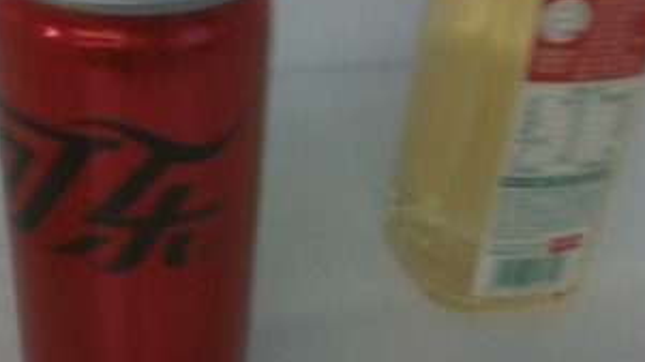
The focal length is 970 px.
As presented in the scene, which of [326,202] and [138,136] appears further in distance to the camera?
[326,202]

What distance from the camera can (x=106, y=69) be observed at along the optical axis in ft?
0.548

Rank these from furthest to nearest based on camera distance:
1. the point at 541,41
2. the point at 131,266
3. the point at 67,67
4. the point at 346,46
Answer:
the point at 346,46
the point at 541,41
the point at 131,266
the point at 67,67

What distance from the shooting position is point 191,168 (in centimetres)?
18.4

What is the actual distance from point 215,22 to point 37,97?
1.38 inches

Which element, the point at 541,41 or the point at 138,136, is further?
the point at 541,41

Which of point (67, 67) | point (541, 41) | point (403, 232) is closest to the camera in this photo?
point (67, 67)

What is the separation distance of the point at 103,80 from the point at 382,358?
0.601 ft

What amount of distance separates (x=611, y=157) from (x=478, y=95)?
5.0 cm

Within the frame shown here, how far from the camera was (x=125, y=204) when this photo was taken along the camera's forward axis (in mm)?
183

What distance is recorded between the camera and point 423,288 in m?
0.355

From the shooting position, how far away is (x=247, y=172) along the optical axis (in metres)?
0.206

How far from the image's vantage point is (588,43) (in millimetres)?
289

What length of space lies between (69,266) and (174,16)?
0.191 feet

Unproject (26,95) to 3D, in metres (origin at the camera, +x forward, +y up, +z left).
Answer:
(0.174, 0.016, 0.054)

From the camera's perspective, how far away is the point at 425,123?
32.7 cm

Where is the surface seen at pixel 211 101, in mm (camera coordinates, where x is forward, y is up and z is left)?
(180, 15, 21)

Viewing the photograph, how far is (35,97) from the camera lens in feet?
0.568

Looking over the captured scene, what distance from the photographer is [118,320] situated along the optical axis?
0.201m

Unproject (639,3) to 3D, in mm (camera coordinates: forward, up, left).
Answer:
(286, 50, -88)

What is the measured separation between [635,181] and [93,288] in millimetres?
311

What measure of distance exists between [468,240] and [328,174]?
105 mm

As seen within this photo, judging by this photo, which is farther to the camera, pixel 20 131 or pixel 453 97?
pixel 453 97
